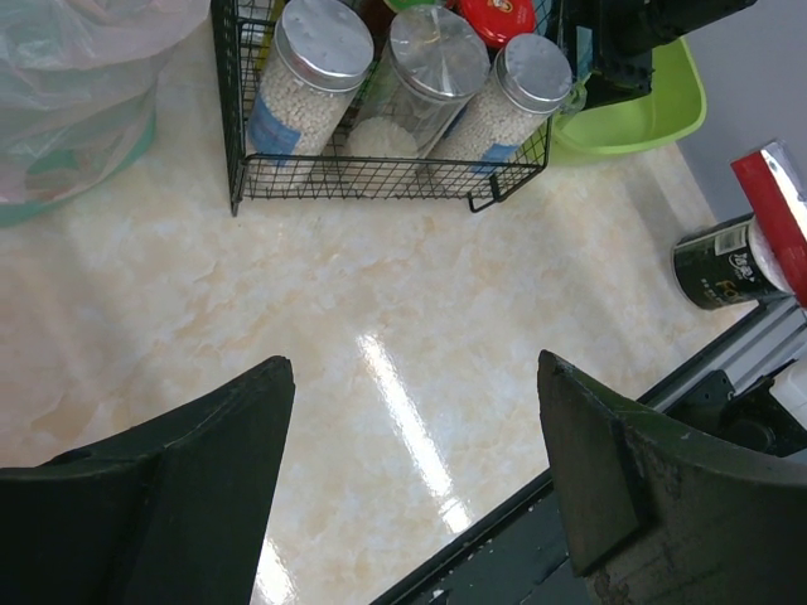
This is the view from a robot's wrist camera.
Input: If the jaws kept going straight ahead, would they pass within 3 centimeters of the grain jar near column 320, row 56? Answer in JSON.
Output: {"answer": false}
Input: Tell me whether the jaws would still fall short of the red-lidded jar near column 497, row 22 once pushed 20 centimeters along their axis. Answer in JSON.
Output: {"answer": true}
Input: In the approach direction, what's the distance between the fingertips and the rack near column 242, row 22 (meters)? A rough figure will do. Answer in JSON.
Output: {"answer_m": 0.25}
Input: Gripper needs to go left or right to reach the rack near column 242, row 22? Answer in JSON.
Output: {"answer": "left"}
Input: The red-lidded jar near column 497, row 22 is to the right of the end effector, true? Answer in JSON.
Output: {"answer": true}
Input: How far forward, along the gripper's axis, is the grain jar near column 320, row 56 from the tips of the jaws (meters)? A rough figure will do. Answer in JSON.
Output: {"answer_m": 0.21}
